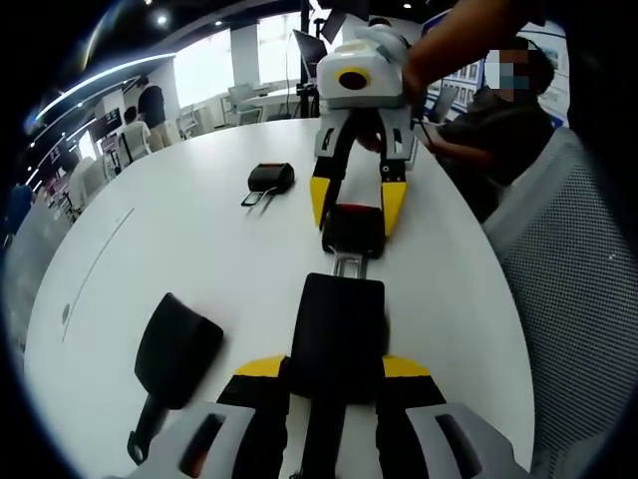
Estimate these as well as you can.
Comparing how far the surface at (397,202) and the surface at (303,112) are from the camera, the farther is the surface at (303,112).
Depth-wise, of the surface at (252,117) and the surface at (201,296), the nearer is the surface at (201,296).
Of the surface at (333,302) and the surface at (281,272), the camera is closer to the surface at (333,302).
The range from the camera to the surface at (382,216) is 175 millimeters.
